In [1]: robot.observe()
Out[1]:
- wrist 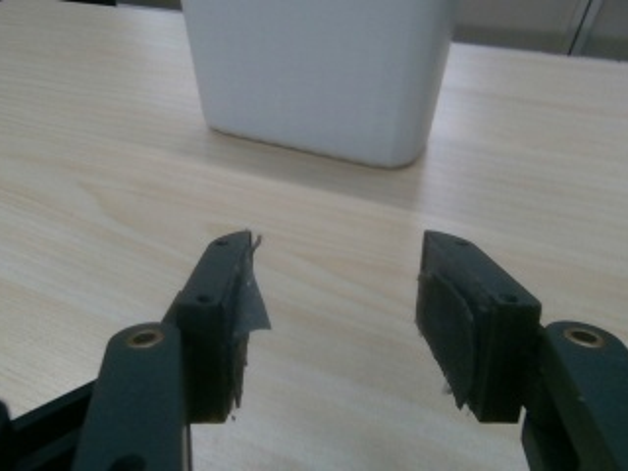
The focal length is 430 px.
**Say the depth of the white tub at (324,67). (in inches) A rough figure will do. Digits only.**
9

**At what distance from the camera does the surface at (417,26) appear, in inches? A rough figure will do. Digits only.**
8

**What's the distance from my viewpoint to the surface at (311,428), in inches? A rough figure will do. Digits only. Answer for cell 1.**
5

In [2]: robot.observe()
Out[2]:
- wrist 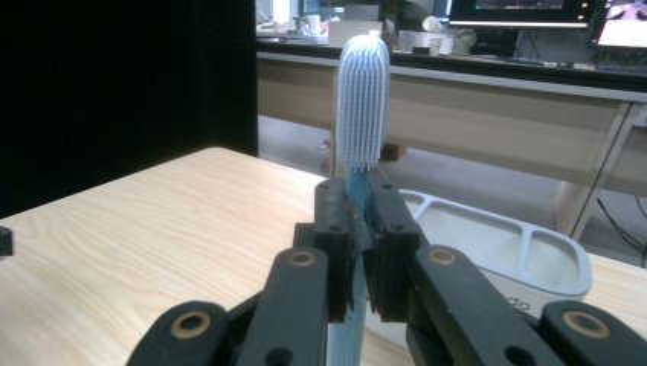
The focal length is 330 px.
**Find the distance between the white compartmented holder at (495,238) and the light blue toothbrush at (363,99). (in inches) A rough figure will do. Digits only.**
9

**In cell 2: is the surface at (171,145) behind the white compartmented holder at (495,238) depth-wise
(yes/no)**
Yes.

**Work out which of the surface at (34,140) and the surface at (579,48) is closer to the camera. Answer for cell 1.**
surface at (34,140)

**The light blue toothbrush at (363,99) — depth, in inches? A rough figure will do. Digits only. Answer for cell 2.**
3

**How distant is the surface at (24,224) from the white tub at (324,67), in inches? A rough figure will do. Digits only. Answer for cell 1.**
7

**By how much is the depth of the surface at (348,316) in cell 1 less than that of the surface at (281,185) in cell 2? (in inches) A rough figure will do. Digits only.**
15

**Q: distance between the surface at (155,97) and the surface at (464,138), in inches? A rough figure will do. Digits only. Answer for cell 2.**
53

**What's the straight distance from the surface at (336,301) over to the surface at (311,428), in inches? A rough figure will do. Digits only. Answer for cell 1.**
2

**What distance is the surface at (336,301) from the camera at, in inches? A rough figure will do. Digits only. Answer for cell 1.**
7

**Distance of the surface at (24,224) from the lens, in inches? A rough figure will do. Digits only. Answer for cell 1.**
8

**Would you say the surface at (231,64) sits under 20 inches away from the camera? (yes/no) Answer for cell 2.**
No.

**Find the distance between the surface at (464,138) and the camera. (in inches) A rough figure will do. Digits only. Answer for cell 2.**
59

